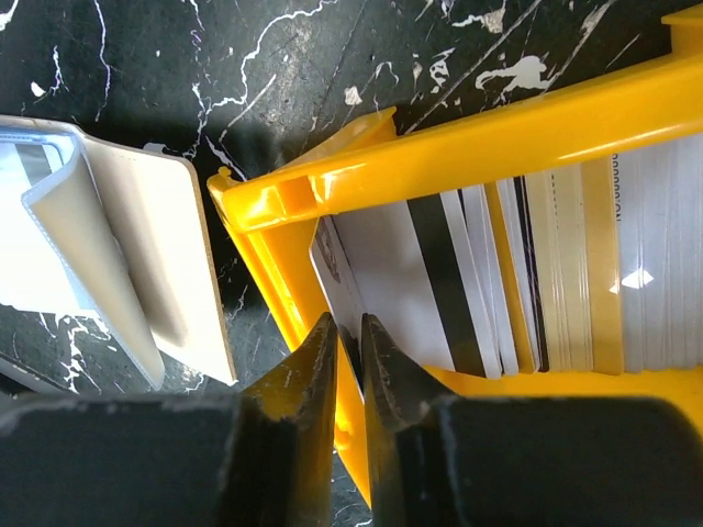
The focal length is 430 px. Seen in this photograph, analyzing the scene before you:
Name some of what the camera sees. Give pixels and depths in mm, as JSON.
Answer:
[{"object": "holder", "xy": [461, 156], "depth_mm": 86}]

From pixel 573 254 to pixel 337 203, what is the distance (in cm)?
9.7

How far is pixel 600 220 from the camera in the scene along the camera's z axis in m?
0.142

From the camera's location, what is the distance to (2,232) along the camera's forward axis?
20.4cm

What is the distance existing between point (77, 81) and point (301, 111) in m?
0.096

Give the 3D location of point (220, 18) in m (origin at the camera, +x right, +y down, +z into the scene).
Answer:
(-0.046, -0.086, 0.146)

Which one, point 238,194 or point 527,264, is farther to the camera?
point 527,264

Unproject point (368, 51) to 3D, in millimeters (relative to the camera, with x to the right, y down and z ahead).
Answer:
(4, -71, 139)

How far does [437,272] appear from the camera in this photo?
0.546 feet

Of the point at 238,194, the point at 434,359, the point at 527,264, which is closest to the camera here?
the point at 238,194

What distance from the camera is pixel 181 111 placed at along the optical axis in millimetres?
166

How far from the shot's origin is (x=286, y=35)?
14.3cm

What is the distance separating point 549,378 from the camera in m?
0.176

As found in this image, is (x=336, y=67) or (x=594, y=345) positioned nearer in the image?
(x=336, y=67)

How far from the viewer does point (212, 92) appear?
0.523ft

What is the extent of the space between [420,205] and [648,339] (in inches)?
3.93

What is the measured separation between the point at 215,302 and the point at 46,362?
0.188 meters

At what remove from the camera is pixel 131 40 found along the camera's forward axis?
0.157 metres
